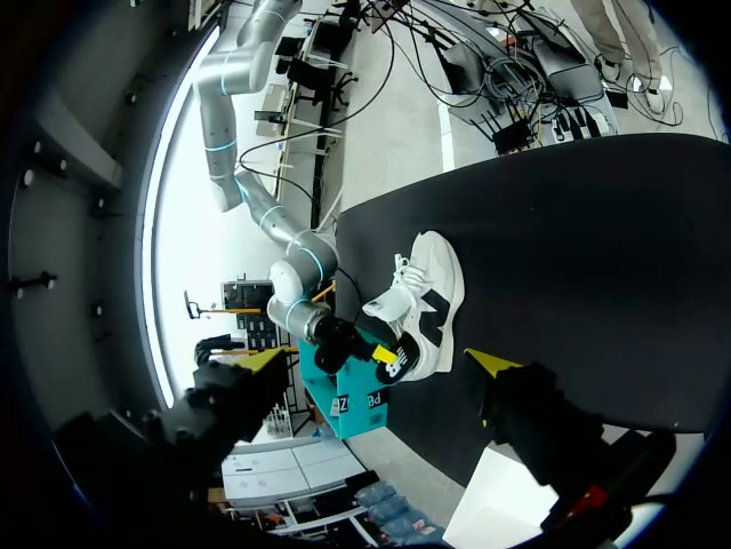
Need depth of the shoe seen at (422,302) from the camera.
41.2 cm
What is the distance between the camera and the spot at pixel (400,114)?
179.0 cm
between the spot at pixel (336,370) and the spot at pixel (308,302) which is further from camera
the spot at pixel (308,302)
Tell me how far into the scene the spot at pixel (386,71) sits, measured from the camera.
192.7 cm
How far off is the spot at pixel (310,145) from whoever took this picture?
337.0 cm
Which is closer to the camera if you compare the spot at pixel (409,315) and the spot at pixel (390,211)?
the spot at pixel (409,315)
